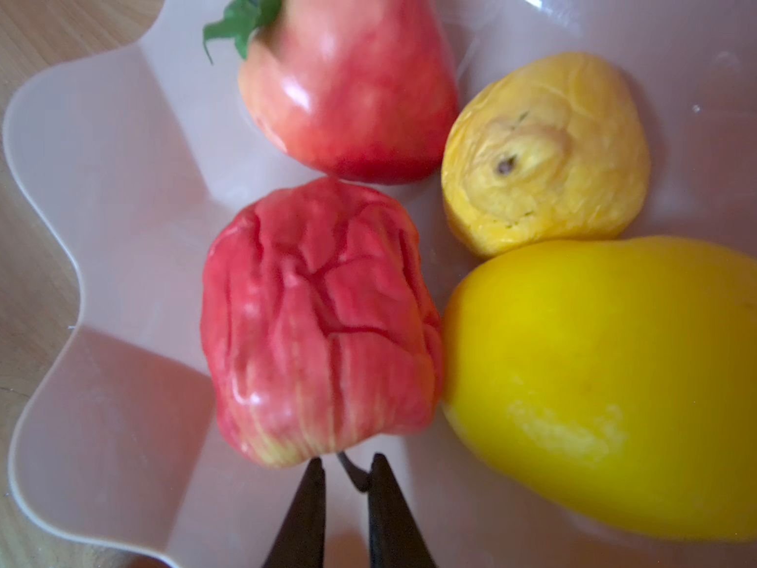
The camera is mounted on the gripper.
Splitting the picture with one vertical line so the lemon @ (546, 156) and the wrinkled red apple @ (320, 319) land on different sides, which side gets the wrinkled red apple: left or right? left
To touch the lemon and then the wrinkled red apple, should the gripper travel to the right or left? left
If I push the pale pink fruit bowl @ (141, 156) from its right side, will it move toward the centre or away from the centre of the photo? away from the centre
